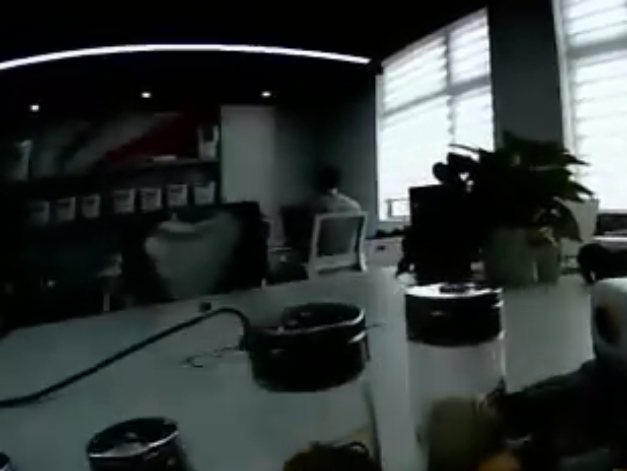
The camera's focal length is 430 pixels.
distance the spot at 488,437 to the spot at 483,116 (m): 3.30
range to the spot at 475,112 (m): 3.15
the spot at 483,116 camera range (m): 3.08
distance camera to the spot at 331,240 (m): 2.70
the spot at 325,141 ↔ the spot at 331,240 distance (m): 3.06
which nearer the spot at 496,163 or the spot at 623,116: spot at 496,163
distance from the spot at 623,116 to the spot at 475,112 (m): 1.29
